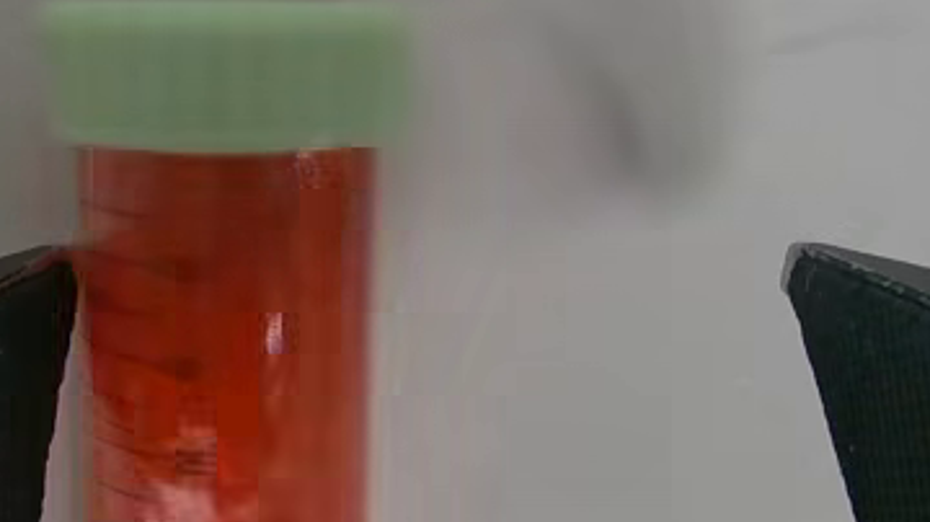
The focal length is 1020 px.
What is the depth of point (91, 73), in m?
0.094
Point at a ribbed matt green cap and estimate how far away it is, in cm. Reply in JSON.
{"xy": [153, 73], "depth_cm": 8.9}
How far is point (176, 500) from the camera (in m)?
0.097
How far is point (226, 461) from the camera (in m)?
0.096
